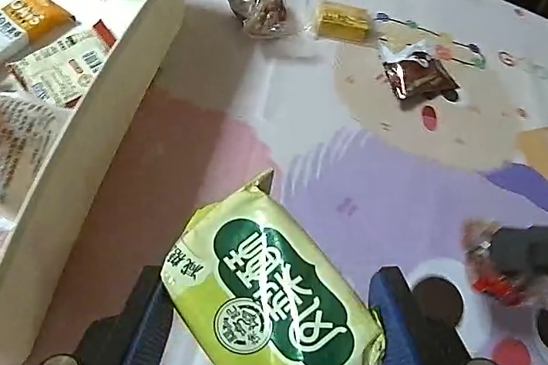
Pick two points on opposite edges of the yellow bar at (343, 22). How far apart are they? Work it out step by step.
Real span ≈ 5.2 cm
Endpoints: (312, 17), (373, 28)
Apparent span = √((373 - 312)² + (28 - 17)²) = 62 px
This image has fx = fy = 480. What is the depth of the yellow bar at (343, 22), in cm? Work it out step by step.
Depth = focal length · real span / apparent span = 480 · 5.2 / 62 = 40.3 cm
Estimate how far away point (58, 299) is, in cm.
23.7
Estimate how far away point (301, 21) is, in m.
0.39
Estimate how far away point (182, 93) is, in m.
0.33
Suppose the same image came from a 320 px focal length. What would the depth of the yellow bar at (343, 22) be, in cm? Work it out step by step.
Depth = focal length · real span / apparent span = 320 · 5.2 / 62 = 26.8 cm
